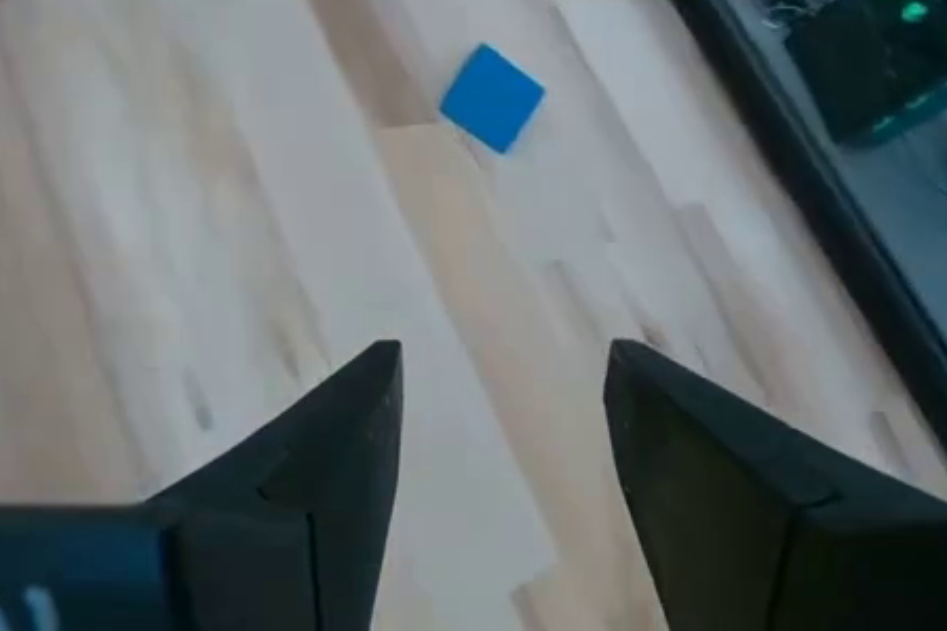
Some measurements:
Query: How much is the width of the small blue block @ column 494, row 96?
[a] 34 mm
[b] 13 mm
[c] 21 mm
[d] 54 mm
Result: [a]
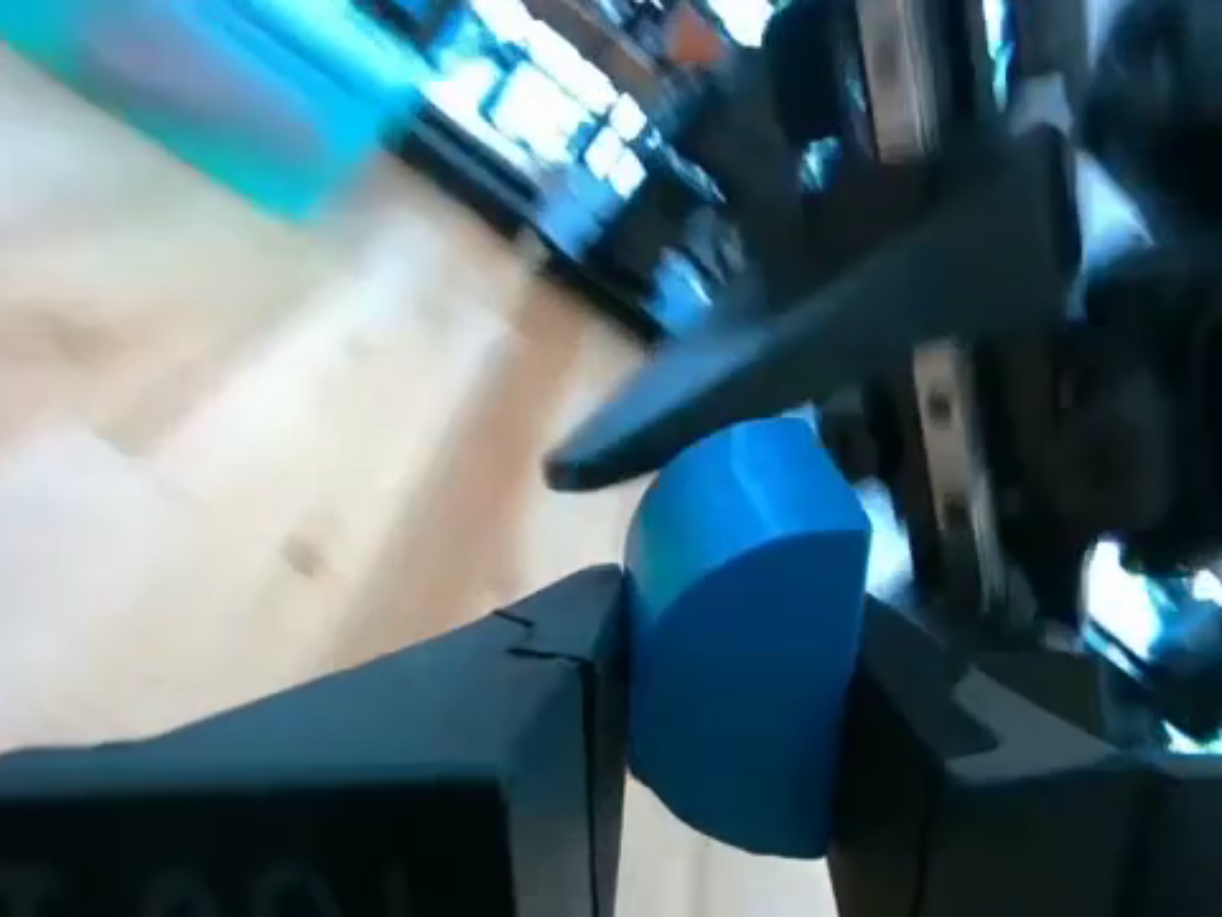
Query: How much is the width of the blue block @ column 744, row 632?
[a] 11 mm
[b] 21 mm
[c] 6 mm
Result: [b]
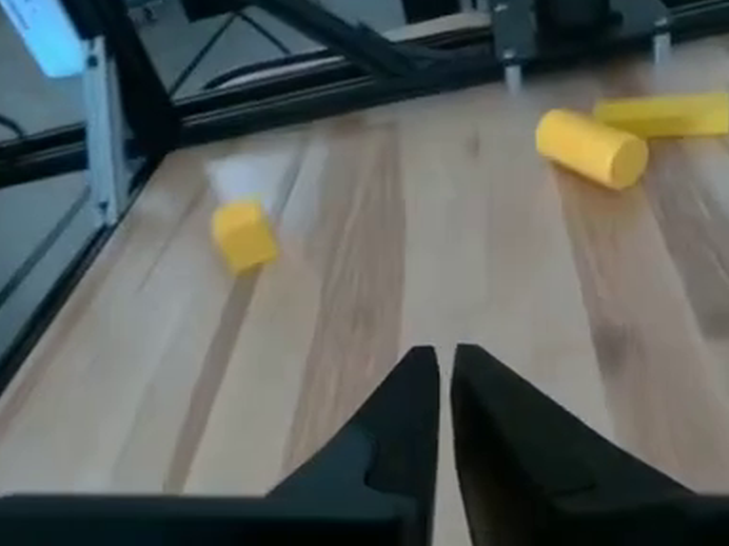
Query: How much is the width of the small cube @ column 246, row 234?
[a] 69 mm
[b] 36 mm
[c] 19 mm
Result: [b]
